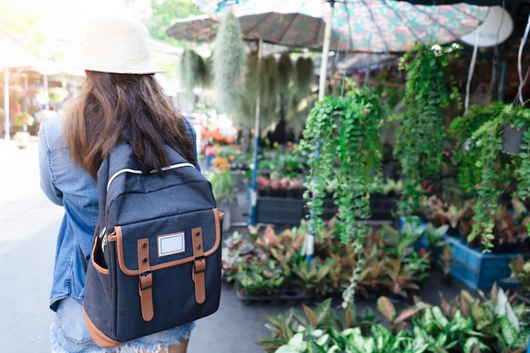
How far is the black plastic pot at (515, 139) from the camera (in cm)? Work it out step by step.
Edge pixels: (508, 123), (508, 154)
Real span ≈ 14.3 cm
Apparent span = 154 - 123 = 31 px
Focal length ≈ 380 px
Distance = focal length · real span / apparent span = 380 · 14.3 / 31 = 175.3 cm
